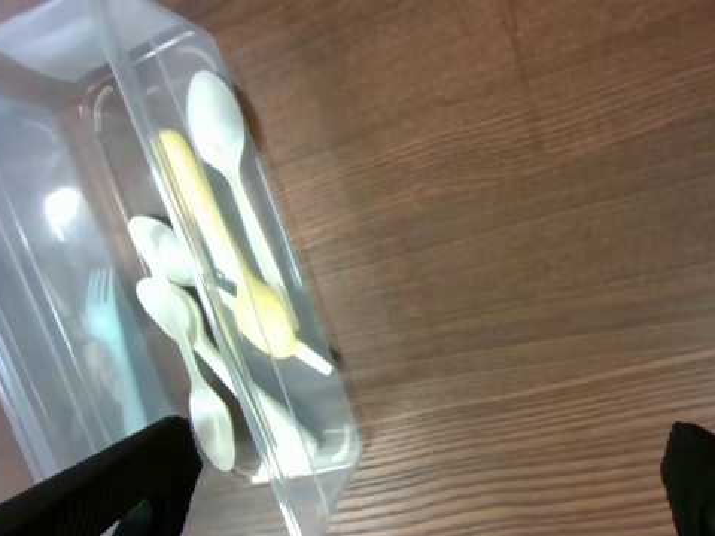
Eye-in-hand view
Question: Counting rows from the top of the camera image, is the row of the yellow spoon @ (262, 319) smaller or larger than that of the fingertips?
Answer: The row number is smaller for the yellow spoon @ (262, 319).

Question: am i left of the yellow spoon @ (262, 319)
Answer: no

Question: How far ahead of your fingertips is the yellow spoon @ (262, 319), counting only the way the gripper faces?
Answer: Still 18.2 centimeters.

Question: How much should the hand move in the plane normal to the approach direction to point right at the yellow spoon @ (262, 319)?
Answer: Move 10.3 centimeters to the left and 8.1 centimeters down.

